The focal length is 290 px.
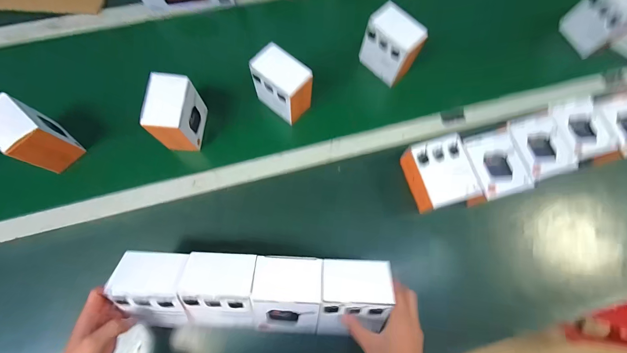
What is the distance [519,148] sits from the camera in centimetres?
53.1

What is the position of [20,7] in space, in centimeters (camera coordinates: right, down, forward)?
(-68.0, -39.3, 67.3)

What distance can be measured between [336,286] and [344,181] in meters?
0.249

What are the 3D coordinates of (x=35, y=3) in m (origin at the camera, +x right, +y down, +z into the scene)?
(-0.658, -0.410, 0.687)

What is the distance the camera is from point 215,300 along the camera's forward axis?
395mm

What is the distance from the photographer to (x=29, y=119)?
0.483m

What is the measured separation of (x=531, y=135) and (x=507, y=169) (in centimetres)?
8.8

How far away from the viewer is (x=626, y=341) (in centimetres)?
102.8

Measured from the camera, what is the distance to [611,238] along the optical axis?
20.94 inches

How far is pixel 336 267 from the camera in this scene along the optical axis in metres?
0.421

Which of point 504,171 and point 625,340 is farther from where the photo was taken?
point 625,340

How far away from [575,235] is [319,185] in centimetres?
48.9

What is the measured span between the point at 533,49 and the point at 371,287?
88.2cm

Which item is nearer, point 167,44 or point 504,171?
point 504,171

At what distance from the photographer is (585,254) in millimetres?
541

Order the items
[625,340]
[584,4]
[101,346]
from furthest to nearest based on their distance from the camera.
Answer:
1. [625,340]
2. [584,4]
3. [101,346]

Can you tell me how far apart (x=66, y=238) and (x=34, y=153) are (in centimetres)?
16.7

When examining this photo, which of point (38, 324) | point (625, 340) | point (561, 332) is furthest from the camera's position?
point (561, 332)

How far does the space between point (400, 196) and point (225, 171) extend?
14.09 inches

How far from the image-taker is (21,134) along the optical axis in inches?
18.83

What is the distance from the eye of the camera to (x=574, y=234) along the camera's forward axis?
54.2 cm

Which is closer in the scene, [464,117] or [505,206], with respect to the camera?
[505,206]

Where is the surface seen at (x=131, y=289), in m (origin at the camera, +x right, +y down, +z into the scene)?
(-0.244, 0.153, 0.390)
